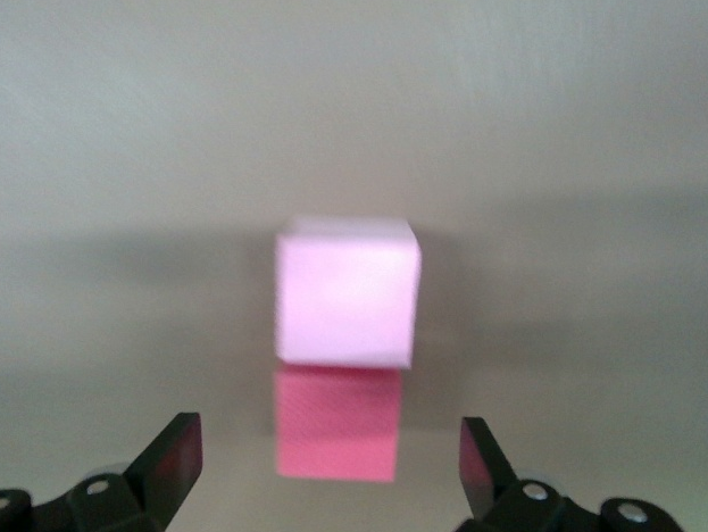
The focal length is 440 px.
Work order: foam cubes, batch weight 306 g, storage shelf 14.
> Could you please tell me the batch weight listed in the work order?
306 g
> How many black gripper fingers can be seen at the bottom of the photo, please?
There are two black gripper fingers.
> Distance of the red block at (x=338, y=424) from the lens? A rough figure will do.
0.22 m
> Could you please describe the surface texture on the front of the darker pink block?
It has a fine, ridged texture of faint lines.
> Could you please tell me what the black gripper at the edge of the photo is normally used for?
It is normally used for grasping and holding objects.
